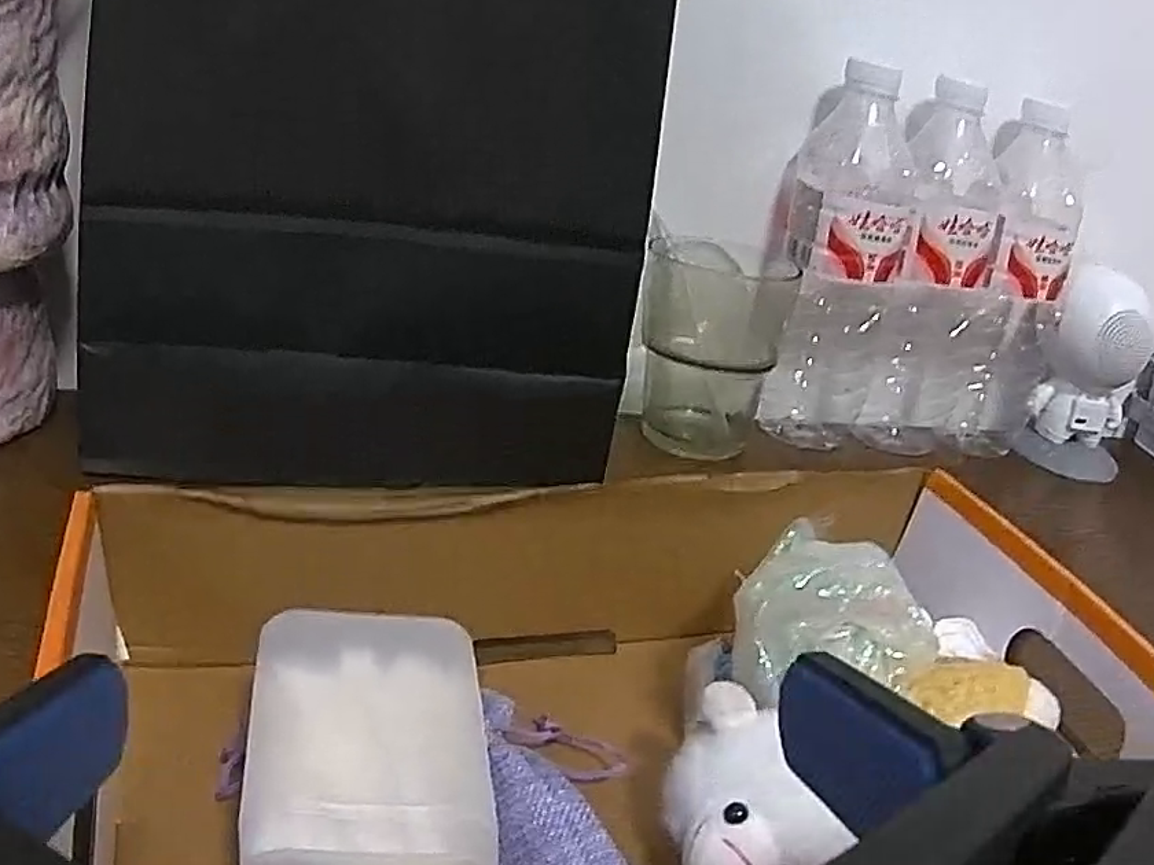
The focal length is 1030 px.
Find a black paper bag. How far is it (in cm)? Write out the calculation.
Pixel: (379, 124)
Edges: (83, 110), (656, 170)
Apparent span = √((656 - 83)² + (170 - 110)²) = 576 px
Actual span ≈ 25.2 cm
Distance from the camera = focal length × actual span / apparent span = 1030 × 25.2 / 576 = 45.1 cm
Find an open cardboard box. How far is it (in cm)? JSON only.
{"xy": [70, 577], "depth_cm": 26.8}
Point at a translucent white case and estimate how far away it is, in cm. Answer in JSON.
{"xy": [366, 755], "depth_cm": 24.9}
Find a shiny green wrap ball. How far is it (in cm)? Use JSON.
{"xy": [833, 604], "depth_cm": 28.1}
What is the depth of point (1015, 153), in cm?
54.1
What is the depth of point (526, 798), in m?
0.28
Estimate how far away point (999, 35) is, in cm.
53.5
